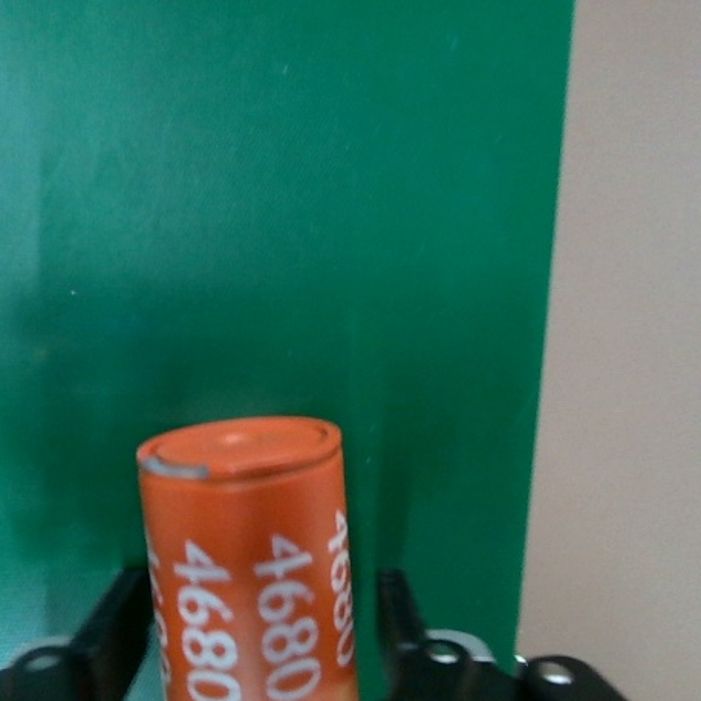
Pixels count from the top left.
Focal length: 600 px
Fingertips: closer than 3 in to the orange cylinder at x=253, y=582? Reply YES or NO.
YES
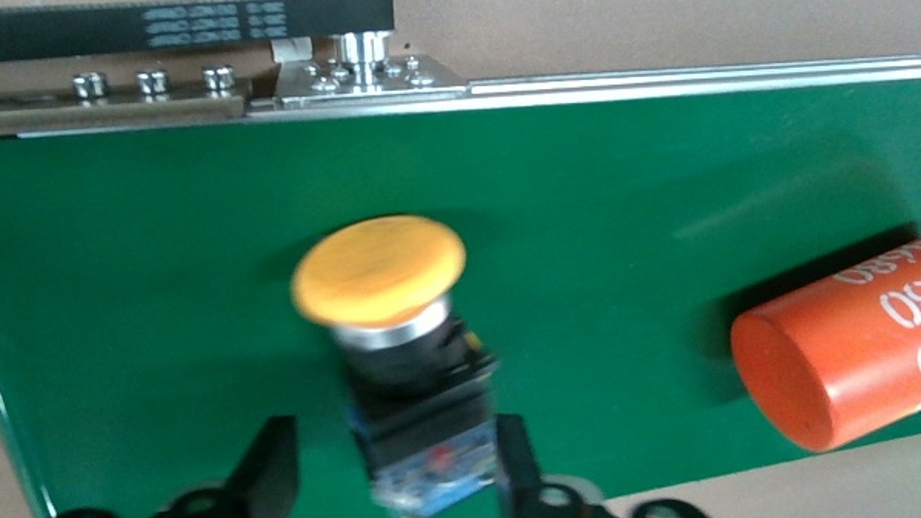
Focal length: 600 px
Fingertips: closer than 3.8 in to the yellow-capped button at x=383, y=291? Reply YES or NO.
YES
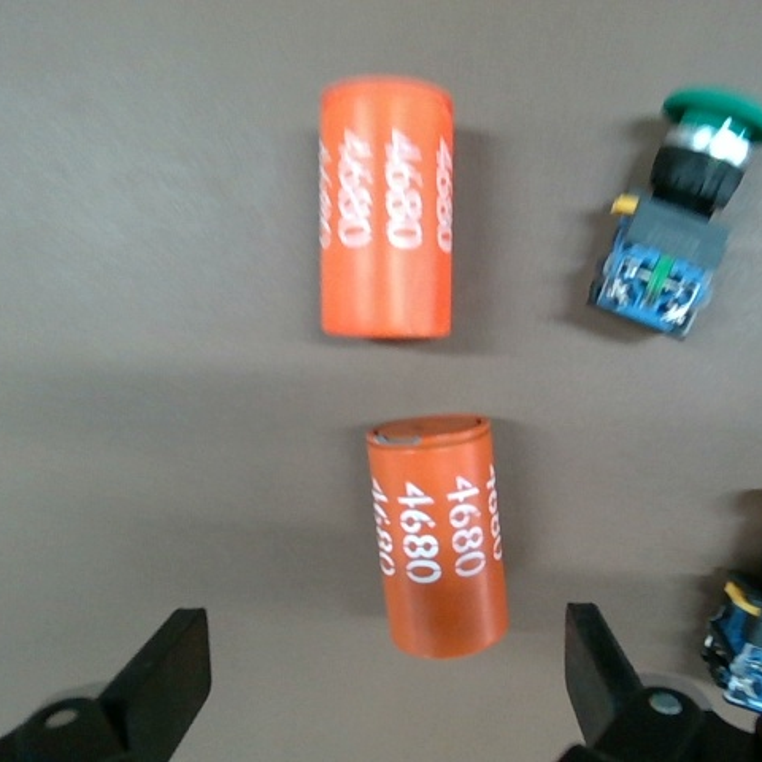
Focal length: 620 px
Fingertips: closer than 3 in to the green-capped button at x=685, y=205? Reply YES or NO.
NO
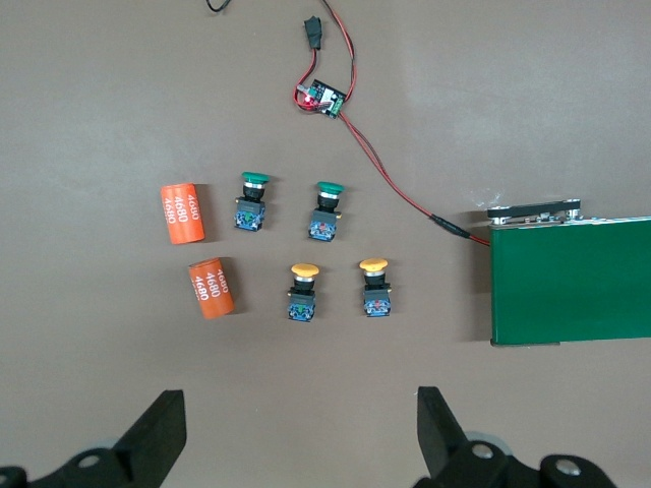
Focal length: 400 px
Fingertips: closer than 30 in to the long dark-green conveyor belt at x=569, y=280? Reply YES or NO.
YES
